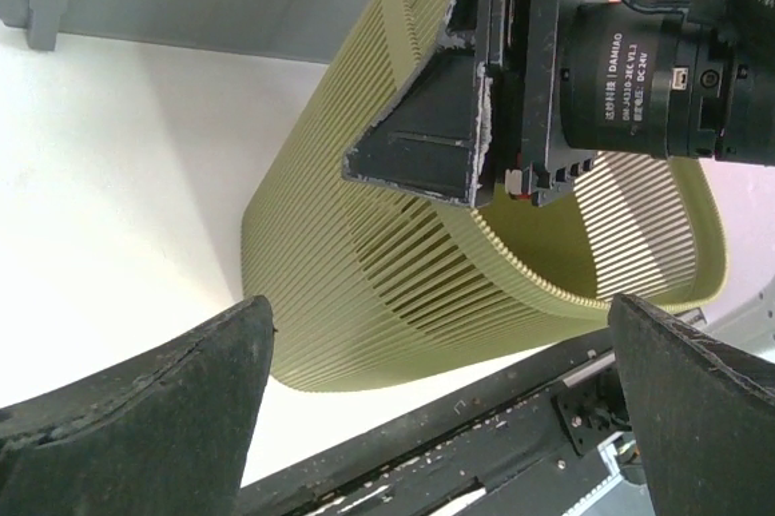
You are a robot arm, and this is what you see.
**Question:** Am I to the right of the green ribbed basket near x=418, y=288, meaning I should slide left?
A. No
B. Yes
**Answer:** B

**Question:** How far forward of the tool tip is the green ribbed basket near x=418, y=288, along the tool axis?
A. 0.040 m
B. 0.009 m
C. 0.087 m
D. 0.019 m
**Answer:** C

